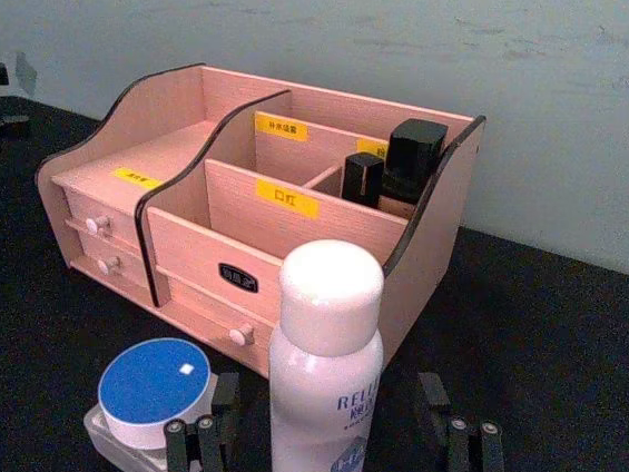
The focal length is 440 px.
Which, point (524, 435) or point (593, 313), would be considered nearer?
point (524, 435)

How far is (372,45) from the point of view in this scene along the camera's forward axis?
1.417 feet

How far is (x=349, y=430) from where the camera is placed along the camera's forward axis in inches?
6.50

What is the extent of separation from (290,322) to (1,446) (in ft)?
0.690

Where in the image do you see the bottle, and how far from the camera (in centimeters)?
(324,350), 14.4 centimeters

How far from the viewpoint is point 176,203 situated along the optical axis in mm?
308

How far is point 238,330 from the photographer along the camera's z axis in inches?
11.20

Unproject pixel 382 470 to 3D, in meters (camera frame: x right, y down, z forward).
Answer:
(0.037, 0.129, 0.237)

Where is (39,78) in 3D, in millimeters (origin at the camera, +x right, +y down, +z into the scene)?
(-466, -267, 736)

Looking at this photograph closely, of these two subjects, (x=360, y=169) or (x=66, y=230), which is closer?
(x=360, y=169)

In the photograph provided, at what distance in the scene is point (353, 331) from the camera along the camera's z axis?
0.463ft

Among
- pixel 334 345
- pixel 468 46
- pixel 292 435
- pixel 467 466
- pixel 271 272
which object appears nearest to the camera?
pixel 467 466

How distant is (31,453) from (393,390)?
0.704 feet

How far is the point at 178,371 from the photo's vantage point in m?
0.218

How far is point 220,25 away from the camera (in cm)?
50.8

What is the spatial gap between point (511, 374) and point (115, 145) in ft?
1.181

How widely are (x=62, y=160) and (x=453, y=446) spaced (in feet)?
1.123

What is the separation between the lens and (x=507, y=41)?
1.227ft
